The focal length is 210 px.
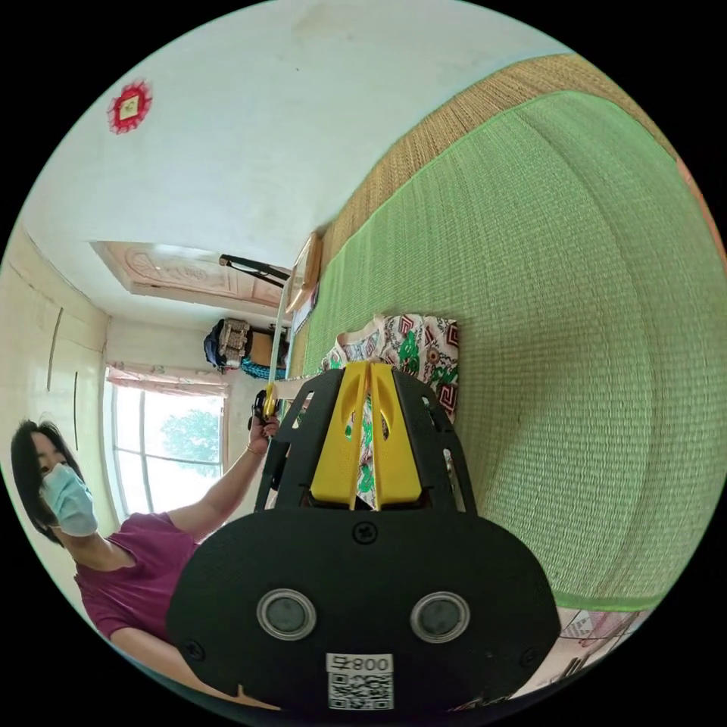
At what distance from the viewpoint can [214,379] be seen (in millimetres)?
2708

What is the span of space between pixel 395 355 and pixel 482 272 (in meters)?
0.204

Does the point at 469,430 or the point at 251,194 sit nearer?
the point at 469,430

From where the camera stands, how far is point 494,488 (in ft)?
0.648

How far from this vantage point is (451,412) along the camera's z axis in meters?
0.262

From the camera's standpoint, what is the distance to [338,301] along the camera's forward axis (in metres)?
0.686

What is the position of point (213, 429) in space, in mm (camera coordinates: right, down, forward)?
(-2494, 966, 2826)

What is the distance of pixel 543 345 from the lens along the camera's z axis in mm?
181

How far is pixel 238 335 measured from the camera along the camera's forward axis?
88.54 inches

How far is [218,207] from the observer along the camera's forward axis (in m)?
0.706

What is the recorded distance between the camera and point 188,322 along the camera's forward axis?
2329 mm

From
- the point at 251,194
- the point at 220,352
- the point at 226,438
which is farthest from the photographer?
the point at 226,438

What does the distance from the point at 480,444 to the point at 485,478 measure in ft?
0.140

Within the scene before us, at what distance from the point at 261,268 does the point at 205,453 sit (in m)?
3.208

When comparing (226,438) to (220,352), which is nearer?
(220,352)

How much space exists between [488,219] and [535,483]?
351 mm

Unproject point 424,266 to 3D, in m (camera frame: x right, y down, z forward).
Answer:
(0.104, -0.189, 0.359)

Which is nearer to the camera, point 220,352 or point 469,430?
point 469,430

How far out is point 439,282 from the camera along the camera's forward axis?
0.324 m

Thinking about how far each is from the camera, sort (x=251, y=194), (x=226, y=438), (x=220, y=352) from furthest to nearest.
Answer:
1. (x=226, y=438)
2. (x=220, y=352)
3. (x=251, y=194)

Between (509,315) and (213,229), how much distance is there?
55.56 inches

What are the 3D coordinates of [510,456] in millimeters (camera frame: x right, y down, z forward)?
(159, 97, 192)

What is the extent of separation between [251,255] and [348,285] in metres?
0.992
